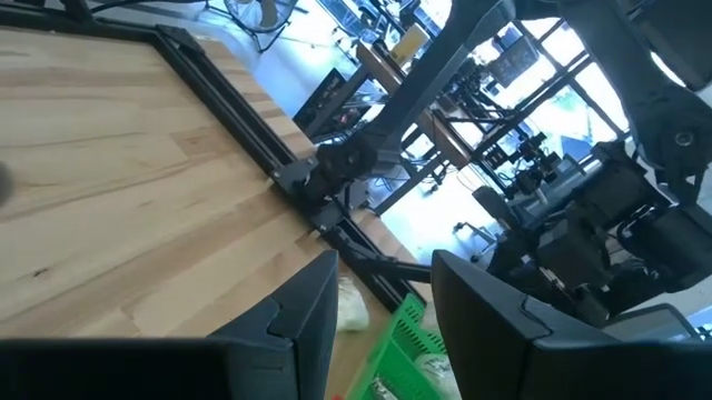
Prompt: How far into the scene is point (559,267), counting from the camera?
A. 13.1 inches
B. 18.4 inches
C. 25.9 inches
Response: A. 13.1 inches

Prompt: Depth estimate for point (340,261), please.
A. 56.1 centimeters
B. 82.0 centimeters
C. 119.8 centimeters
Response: A. 56.1 centimeters

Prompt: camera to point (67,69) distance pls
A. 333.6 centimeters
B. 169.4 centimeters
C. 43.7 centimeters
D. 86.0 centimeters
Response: C. 43.7 centimeters

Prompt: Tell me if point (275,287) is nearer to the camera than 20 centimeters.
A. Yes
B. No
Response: B. No

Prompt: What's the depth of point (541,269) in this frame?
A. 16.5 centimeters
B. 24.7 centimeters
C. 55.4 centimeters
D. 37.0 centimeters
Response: D. 37.0 centimeters

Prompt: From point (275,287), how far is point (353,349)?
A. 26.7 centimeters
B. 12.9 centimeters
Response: B. 12.9 centimeters

